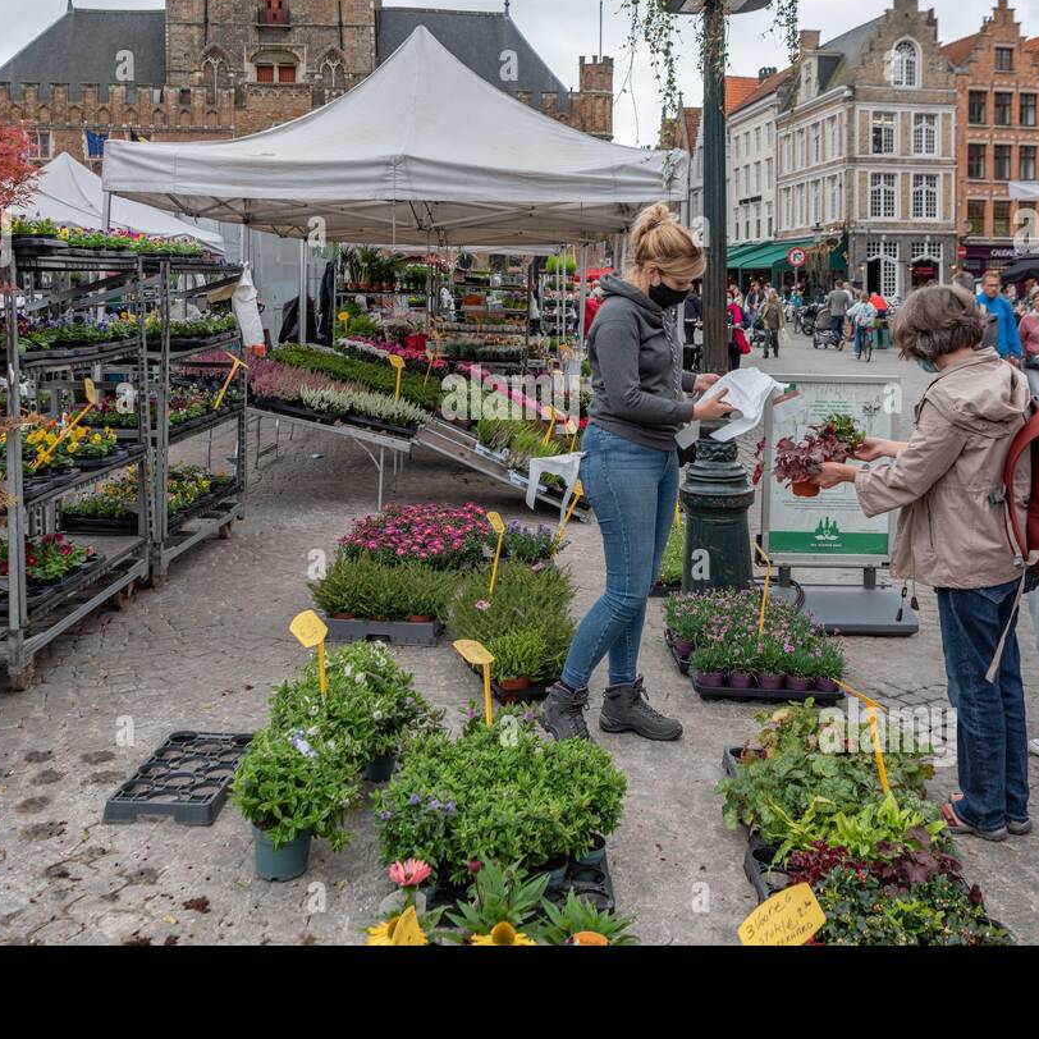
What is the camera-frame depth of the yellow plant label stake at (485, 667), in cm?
383.0
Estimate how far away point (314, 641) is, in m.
3.99
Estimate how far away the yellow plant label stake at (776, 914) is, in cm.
271.9
